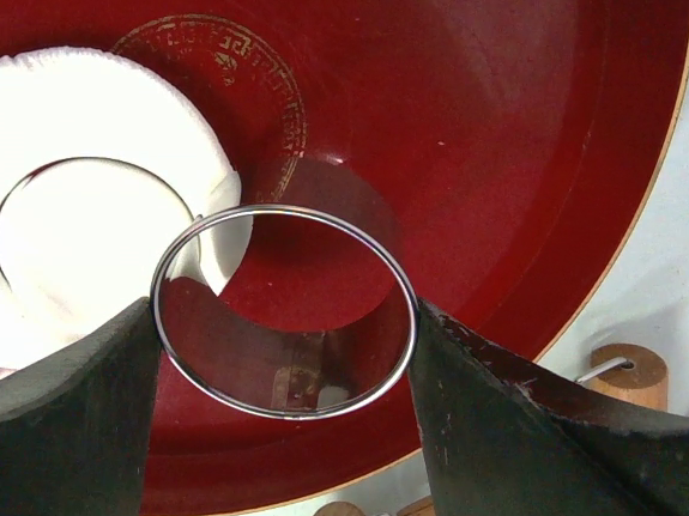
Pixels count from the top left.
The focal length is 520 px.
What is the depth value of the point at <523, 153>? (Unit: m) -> Roughly 0.195 m.
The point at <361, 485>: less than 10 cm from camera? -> No
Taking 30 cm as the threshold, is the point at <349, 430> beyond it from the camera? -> No
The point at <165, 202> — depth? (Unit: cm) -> I'd say 16.4 cm.
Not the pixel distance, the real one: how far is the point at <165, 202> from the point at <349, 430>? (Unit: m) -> About 0.128 m.
